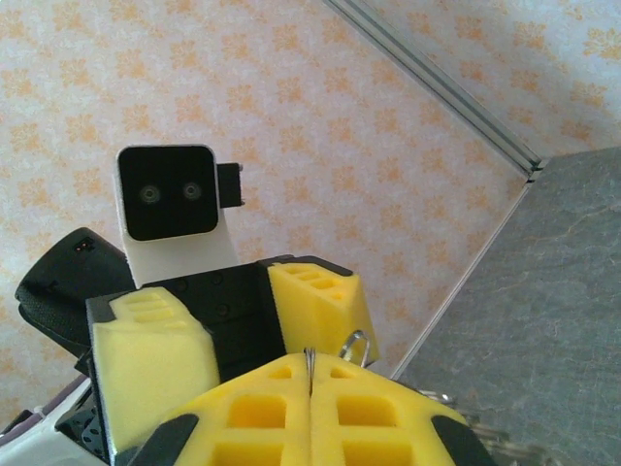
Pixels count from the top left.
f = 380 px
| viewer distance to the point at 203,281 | 171 millimetres |
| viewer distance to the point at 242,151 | 706 millimetres |
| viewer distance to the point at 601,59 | 485 millimetres |
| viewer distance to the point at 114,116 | 668 millimetres |
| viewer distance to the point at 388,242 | 764 millimetres |
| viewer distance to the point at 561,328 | 459 millimetres |
